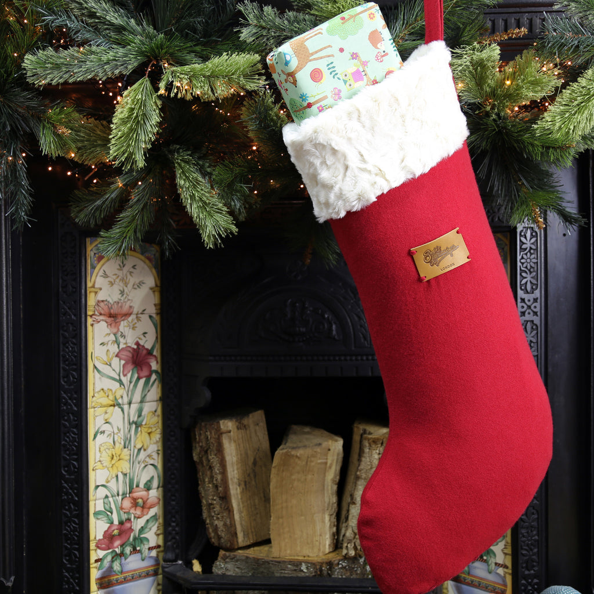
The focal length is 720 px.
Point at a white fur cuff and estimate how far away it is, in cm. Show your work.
Position in the image: (379, 135)
Endpoints: (307, 187), (452, 82)
Apparent size = √((452 − 307)² + (187 − 82)²) = 179 px
Real size ≈ 22.9 cm
Depth = focal length × real size ÷ apparent size = 720 × 22.9 ÷ 179 = 92.1 cm
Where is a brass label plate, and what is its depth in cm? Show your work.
Position in the image: (441, 254)
Endpoints: (416, 267), (464, 243)
Apparent size = √((464 − 416)² + (267 − 243)²) = 54 px
Real size ≈ 7.0 cm
Depth = focal length × real size ÷ apparent size = 720 × 7.0 ÷ 54 = 93.3 cm
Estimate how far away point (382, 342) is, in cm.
97.5
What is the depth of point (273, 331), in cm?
135.5
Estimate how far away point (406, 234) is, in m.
0.93
